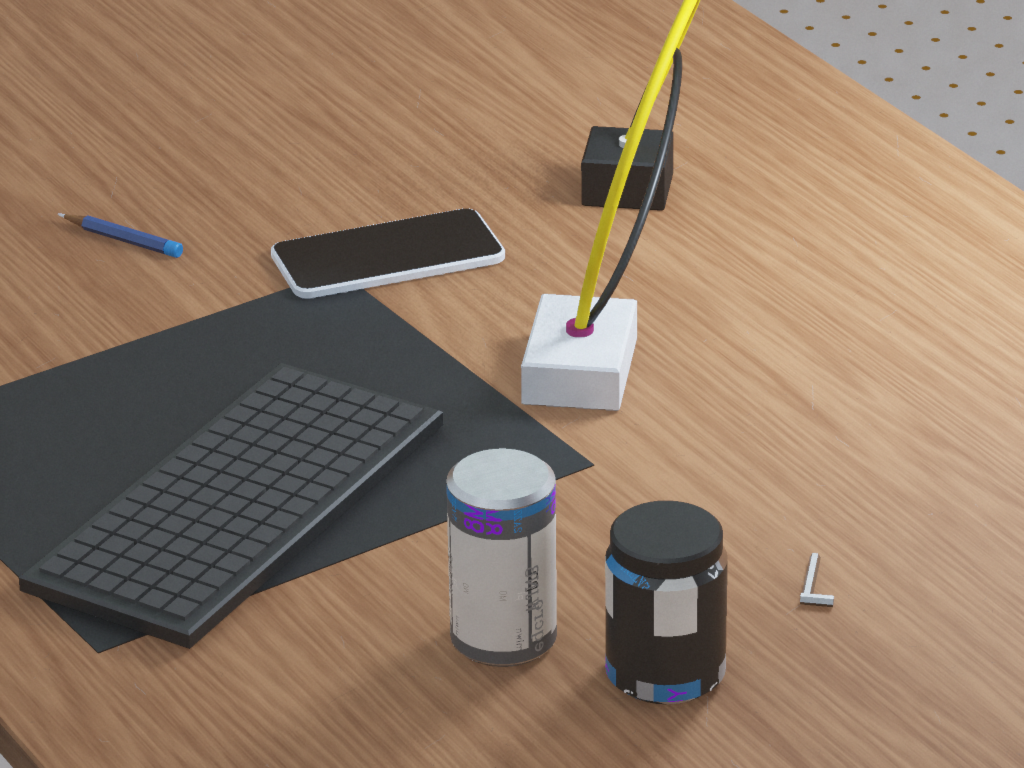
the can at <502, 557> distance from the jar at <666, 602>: 11 centimeters
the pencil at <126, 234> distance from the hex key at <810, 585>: 65 centimeters
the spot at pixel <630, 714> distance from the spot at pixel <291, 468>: 34 centimeters
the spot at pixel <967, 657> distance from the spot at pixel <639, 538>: 23 centimeters
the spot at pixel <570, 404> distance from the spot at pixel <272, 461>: 22 centimeters
